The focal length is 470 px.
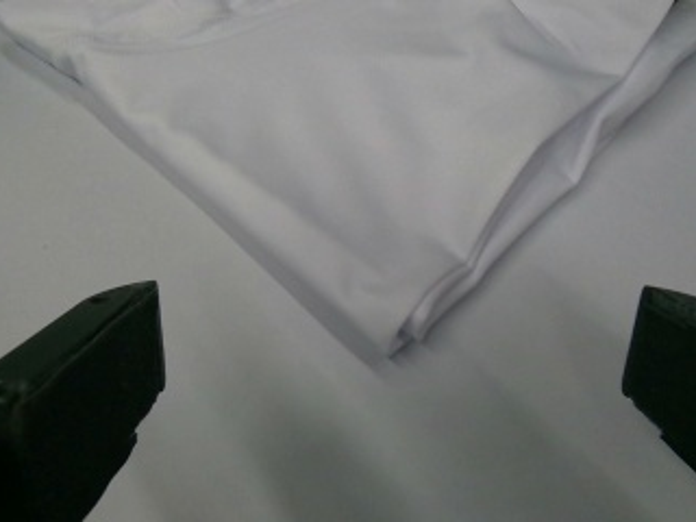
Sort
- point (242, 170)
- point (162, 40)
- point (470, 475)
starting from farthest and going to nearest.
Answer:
point (162, 40), point (242, 170), point (470, 475)

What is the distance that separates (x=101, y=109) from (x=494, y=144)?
0.148 m

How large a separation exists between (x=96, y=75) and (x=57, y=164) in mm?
37

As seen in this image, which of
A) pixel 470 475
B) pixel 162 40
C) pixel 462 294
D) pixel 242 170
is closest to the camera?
pixel 470 475

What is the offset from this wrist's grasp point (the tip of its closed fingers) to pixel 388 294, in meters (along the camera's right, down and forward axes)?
(0.002, 0.002, 0.012)

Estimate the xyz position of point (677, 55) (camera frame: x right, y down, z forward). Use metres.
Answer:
(0.117, -0.073, 0.167)

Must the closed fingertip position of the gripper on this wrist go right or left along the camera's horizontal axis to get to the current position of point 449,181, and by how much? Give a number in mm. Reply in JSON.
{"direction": "right", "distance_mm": 23}

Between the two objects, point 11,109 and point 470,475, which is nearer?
point 470,475

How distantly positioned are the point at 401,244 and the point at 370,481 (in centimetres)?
6.3

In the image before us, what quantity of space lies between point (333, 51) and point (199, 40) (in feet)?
0.179

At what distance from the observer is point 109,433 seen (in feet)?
0.218

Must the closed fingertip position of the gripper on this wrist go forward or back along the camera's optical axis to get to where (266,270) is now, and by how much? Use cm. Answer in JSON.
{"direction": "forward", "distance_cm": 3.1}

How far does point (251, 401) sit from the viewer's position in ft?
0.399

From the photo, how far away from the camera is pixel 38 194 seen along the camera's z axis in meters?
0.164

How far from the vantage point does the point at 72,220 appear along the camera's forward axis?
157mm

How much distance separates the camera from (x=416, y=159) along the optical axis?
154 mm

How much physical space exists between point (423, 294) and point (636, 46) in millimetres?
124

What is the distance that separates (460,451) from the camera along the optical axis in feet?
0.371

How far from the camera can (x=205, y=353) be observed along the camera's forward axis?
0.129 m

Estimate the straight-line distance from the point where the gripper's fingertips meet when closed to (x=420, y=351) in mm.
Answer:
26

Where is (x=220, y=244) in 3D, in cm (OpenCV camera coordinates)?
(-4.0, -0.5, 14.9)

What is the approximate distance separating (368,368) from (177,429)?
0.167ft

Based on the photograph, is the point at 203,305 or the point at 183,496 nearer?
the point at 183,496

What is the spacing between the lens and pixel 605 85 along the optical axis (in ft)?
0.515

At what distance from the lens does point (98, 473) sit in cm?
6.5

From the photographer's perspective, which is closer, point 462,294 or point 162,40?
point 462,294

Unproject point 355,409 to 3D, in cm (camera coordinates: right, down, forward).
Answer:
(0.2, 3.8, 11.9)
